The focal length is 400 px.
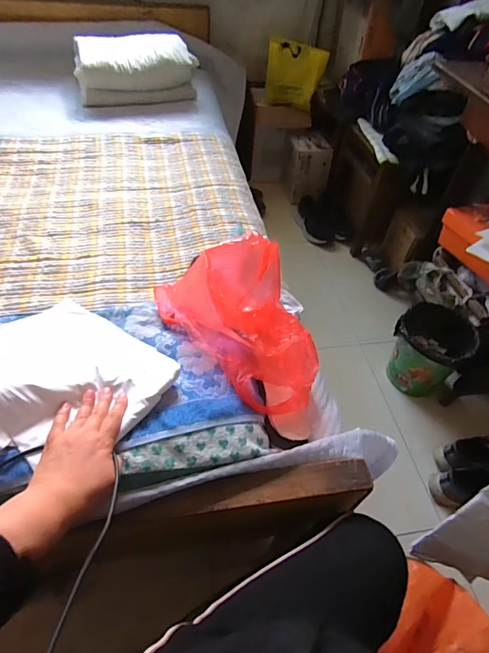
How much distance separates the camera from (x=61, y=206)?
1.026 meters

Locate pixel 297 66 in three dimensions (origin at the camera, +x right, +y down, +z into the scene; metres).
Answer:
(0.229, -1.121, 1.695)

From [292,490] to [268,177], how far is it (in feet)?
5.818

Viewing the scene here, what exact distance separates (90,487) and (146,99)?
146.6 centimetres

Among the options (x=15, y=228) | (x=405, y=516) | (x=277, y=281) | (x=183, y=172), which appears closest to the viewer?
(x=277, y=281)

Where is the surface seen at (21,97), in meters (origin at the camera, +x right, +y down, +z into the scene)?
(-0.828, -0.852, 1.464)

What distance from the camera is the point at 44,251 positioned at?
908 mm

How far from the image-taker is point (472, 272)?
1.269 m

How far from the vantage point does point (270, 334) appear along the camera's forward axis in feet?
1.991

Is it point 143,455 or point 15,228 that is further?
point 15,228

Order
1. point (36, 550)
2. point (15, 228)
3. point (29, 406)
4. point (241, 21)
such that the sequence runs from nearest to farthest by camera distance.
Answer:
point (36, 550), point (29, 406), point (15, 228), point (241, 21)

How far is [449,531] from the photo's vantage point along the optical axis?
20.32 inches

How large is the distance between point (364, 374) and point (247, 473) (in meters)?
0.925

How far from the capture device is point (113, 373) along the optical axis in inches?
22.66

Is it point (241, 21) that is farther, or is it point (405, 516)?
point (241, 21)

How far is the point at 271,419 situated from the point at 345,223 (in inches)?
54.96

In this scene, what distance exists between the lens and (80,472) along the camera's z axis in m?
0.444

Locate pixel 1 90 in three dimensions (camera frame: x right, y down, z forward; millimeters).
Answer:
(-913, -886, 1480)

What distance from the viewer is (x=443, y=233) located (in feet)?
4.428

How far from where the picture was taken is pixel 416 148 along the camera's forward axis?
1384mm

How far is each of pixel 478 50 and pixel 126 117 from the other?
1.193 m

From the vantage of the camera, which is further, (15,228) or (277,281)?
(15,228)

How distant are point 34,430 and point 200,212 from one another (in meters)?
0.700
